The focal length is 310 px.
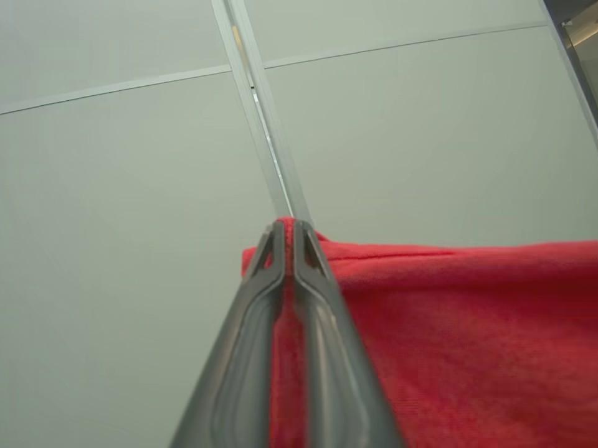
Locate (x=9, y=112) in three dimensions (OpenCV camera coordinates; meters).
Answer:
(-0.560, -0.215, 0.525)

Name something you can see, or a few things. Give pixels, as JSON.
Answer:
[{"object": "jersey", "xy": [503, 341]}]

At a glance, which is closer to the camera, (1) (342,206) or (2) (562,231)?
(1) (342,206)

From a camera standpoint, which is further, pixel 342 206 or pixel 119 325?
pixel 342 206

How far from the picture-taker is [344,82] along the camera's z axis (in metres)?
0.717

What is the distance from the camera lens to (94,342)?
0.529 m

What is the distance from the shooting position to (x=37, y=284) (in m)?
0.513

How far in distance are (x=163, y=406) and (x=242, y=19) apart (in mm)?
825

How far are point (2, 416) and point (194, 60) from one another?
30.37 inches

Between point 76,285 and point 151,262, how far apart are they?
5.47 inches

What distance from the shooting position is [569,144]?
0.865 metres

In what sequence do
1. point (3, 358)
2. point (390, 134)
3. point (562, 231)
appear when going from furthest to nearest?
point (562, 231), point (390, 134), point (3, 358)

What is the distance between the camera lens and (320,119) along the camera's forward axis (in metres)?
0.691

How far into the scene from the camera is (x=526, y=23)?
0.876 m

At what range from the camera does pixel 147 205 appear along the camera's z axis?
575mm

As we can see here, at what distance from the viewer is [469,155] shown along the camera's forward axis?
2.563ft

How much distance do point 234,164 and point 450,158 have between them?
0.530 m

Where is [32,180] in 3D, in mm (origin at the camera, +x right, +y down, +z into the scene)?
(-501, -81, 526)
